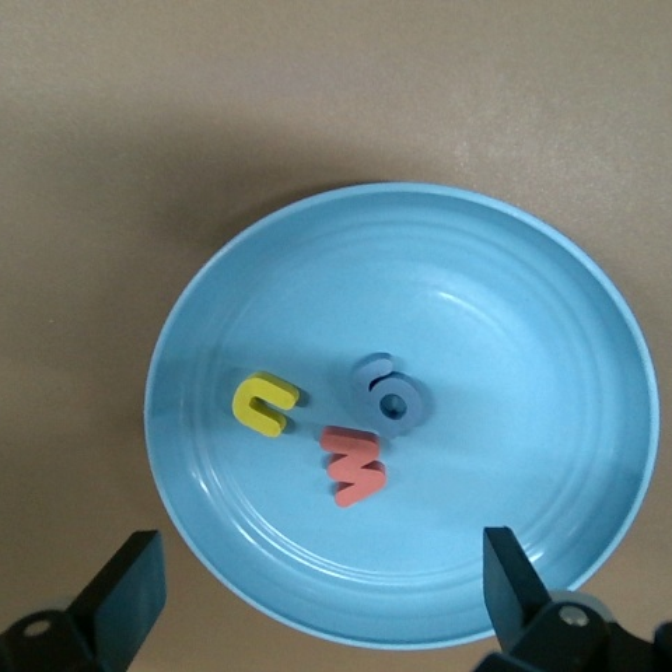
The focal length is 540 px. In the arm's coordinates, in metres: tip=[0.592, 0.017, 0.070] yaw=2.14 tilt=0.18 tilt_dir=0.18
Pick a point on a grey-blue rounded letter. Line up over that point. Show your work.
Grey-blue rounded letter: pixel (389, 394)
Spot straight below the gripper: (342, 437)
Offset right in the image: about 0.020 m
Offset up in the image: about 0.020 m
Image right, in the arm's axes = (cos(yaw), sin(yaw)) = (cos(2.14), sin(2.14)) = (-0.539, 0.842)
Image up, in the arm's axes = (-sin(yaw), cos(yaw)) = (-0.842, -0.539)
Move = offset right * image right + offset up * image up = 0.020 * (-0.539, 0.842) + 0.020 * (-0.842, -0.539) = (-0.028, 0.006) m
Target = tip + move = (0.592, 0.017) + (-0.028, 0.006) = (0.564, 0.023) m
Length of the move = sqrt((-0.028)^2 + 0.006^2) = 0.029 m
Lined up to begin with (within 0.02 m)? 0.029 >= 0.02, so no
